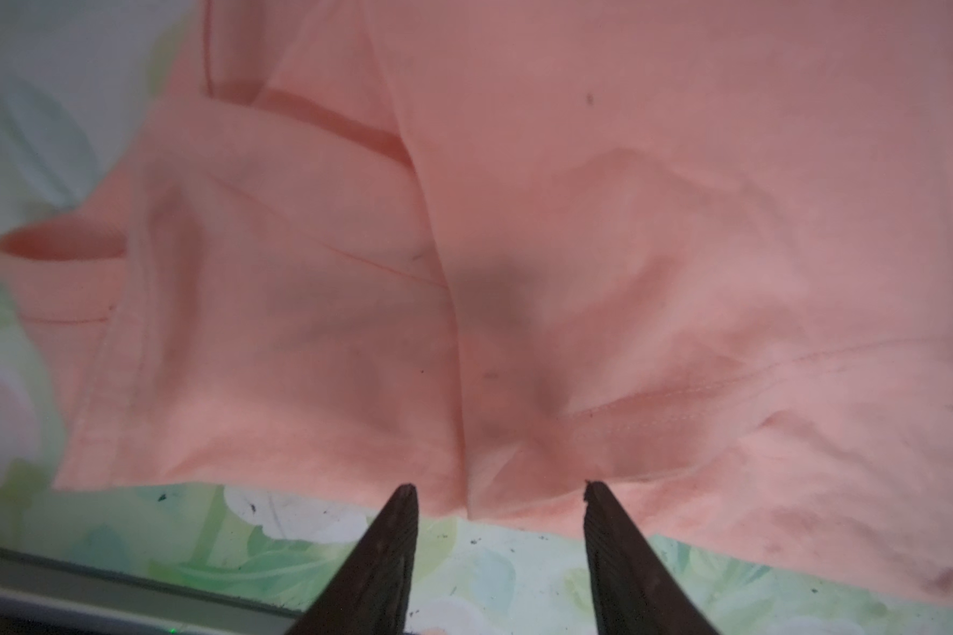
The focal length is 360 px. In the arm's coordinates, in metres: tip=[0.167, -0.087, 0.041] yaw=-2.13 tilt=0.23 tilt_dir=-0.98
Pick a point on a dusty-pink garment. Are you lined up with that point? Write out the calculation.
Dusty-pink garment: at (492, 246)
Going straight down, the gripper lands at: (496, 471)
Offset right in the image ~ 0.000 m
Offset up in the image ~ 0.062 m
Image right, in the arm's axes = (cos(yaw), sin(yaw)) = (cos(-2.13), sin(-2.13)) = (-0.531, -0.848)
Image up, in the arm's axes = (-sin(yaw), cos(yaw)) = (0.848, -0.531)
Move = offset right * image right + offset up * image up = 0.000 * (-0.531, -0.848) + 0.062 * (0.848, -0.531) = (0.053, -0.033) m
Target = tip + move = (0.167, -0.087) + (0.053, -0.033) = (0.220, -0.120) m
Length of the move = sqrt(0.053**2 + (-0.033)**2) = 0.062 m
Lined up (within 0.02 m)? 0.062 >= 0.02, so no
